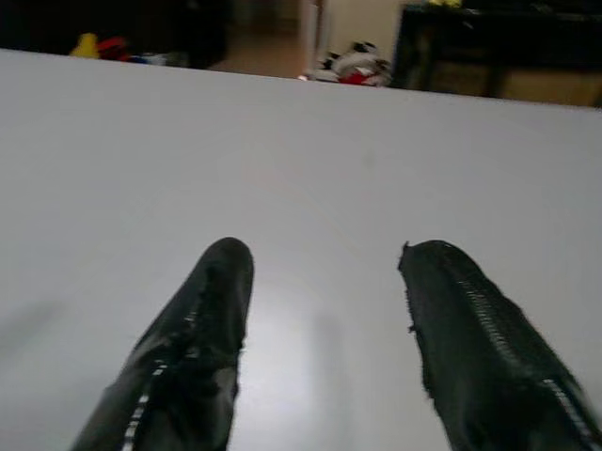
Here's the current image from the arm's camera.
Q: I want to know how far pixel column 320, row 361 is from the camera.
A: Approximately 17 centimetres.
Q: I want to know how far pixel column 215, row 272 is from the camera.
A: Approximately 8 centimetres.
Q: I want to know how far pixel column 348, row 187 is from the camera.
A: Approximately 30 centimetres.
